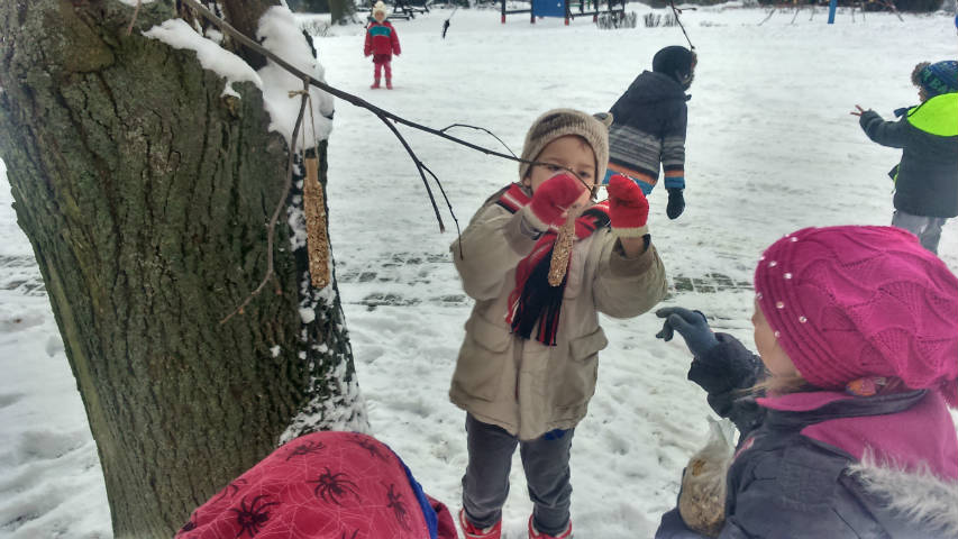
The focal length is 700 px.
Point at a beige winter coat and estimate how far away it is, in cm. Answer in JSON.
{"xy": [535, 365], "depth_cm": 151.4}
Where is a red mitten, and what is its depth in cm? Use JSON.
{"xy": [627, 207], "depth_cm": 131.5}
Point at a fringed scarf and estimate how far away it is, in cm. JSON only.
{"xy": [536, 273], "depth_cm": 149.8}
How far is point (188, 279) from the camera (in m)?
1.216
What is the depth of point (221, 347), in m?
1.285
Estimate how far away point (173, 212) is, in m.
1.169
